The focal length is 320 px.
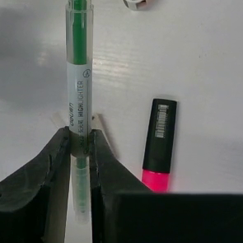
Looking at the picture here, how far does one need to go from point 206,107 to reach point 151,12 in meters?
0.11

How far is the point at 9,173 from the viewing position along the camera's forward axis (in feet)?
1.23

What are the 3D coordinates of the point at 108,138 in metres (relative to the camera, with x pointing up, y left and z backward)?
(-0.017, 0.015, -0.349)

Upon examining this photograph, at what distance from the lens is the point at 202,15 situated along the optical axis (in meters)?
0.32

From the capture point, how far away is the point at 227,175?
0.33 metres

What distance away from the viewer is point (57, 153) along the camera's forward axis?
0.11 m

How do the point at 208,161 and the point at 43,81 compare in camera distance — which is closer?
the point at 208,161

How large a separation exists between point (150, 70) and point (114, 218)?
309 millimetres

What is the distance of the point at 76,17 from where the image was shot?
0.11 m

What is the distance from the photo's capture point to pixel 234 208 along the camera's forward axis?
0.04m

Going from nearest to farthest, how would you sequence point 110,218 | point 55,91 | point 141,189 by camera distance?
point 110,218, point 141,189, point 55,91

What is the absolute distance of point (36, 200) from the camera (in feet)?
0.22

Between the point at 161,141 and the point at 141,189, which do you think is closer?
the point at 141,189

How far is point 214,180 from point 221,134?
46mm

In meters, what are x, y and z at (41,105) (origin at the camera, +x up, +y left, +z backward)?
(0.018, 0.090, -0.359)

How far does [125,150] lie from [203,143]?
0.260ft

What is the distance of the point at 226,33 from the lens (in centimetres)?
31.9

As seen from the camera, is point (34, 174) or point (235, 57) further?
point (235, 57)

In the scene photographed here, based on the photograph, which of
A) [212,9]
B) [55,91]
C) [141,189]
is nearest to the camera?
[141,189]

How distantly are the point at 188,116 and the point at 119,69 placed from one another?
8.5cm

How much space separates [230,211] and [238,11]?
1.053 feet

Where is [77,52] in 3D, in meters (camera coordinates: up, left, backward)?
(0.025, 0.016, -0.116)

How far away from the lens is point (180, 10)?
0.32 meters
